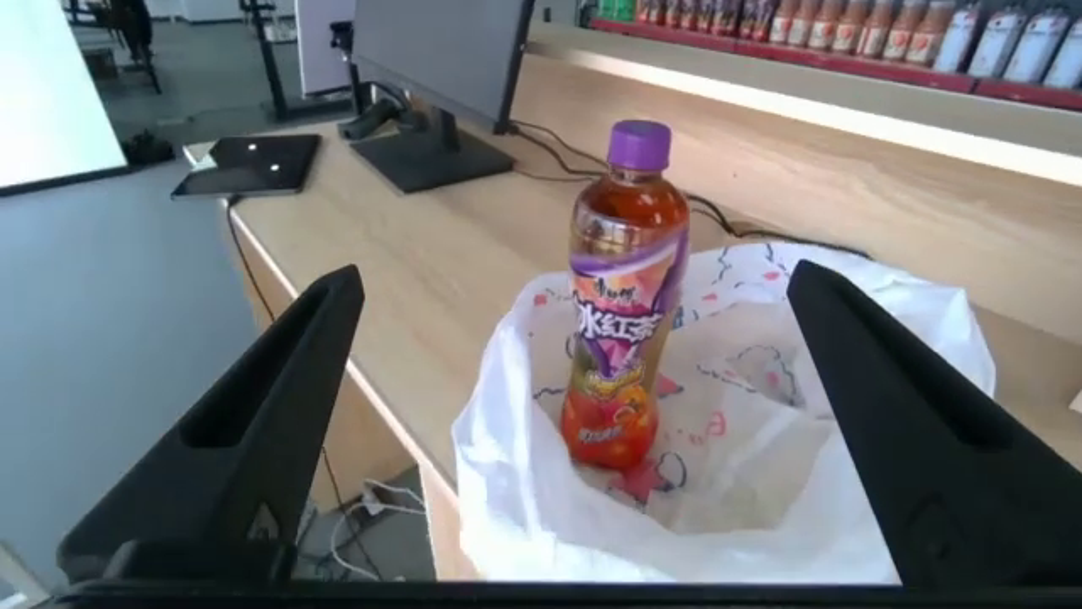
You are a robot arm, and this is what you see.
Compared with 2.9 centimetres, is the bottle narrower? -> No
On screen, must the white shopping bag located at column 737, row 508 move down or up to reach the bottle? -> Up
